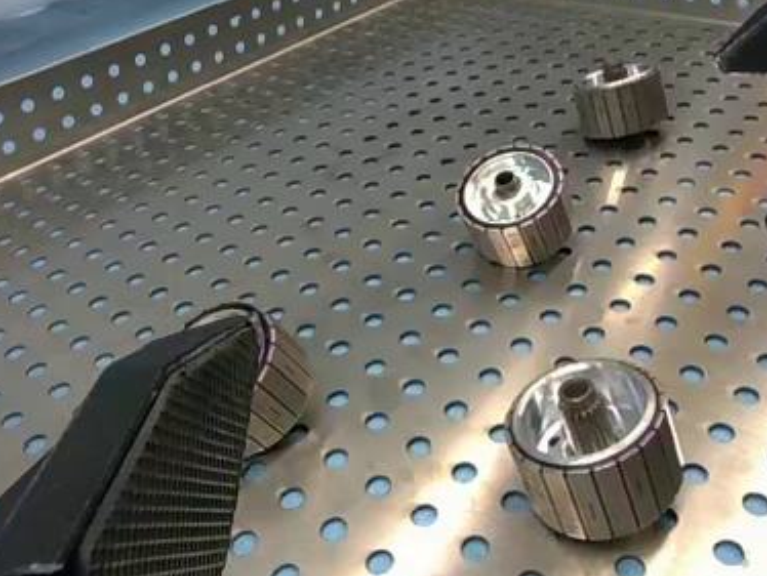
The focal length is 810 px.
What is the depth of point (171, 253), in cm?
29.1
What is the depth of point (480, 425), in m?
0.211
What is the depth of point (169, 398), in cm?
7.7
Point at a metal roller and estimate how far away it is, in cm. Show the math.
Position in the image: (595, 449)
Edges: (572, 362), (617, 535)
Span in pixels = sqrt((617 - 572)^2 + (535 - 362)^2) = 179 px
Actual span ≈ 3.9 cm
Depth = focal length * actual span / span in pixels = 810 * 3.9 / 179 = 17.6 cm
